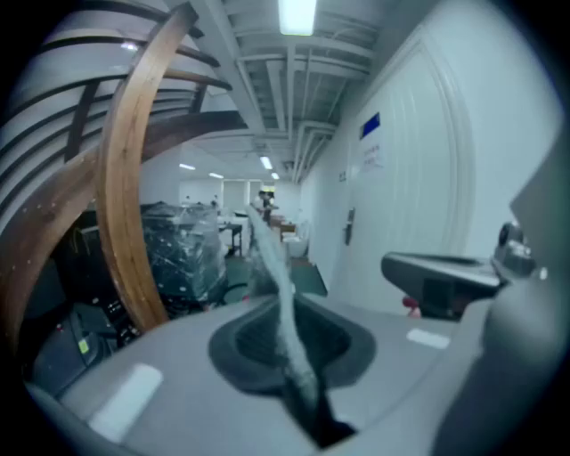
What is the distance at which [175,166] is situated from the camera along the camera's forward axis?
184.5cm

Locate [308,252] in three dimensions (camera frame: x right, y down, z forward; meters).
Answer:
(0.577, 0.593, 3.272)

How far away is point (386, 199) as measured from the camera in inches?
26.09

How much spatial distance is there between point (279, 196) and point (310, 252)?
8.283 feet

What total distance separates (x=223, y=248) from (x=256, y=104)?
6.586 ft

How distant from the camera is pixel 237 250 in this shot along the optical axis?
2.879 m

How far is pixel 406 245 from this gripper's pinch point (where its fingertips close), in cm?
67.3

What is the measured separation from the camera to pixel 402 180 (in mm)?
527

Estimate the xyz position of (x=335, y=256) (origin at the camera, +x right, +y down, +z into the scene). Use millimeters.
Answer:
(568, 322, 1457)

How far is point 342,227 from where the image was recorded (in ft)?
4.347

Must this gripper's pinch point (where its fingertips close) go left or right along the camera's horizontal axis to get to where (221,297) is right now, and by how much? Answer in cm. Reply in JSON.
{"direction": "left", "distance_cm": 74.4}

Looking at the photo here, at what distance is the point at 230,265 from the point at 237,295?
2.548ft

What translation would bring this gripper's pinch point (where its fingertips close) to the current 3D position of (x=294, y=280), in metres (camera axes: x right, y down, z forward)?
(0.127, 0.733, 1.821)

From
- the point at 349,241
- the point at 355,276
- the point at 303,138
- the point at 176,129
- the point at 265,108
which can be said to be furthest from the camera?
the point at 303,138

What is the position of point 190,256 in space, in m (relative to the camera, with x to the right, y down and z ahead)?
(-0.739, 0.213, 0.906)

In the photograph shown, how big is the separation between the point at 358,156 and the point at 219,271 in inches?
68.85

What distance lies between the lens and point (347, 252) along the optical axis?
112.4cm

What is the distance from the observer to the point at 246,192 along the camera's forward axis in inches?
190.17

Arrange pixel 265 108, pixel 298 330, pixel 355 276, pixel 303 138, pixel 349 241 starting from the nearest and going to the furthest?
pixel 298 330
pixel 355 276
pixel 349 241
pixel 265 108
pixel 303 138

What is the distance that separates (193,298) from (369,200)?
1620mm

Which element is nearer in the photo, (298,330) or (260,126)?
(298,330)

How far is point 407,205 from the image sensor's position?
1.641ft

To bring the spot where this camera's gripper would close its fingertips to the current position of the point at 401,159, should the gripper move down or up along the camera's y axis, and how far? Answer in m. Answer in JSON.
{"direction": "up", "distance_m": 0.407}

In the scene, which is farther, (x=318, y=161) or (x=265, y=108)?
(x=318, y=161)

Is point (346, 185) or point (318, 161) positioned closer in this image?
point (346, 185)

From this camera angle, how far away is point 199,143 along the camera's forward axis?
8.924 feet

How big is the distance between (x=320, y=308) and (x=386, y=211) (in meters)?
0.821
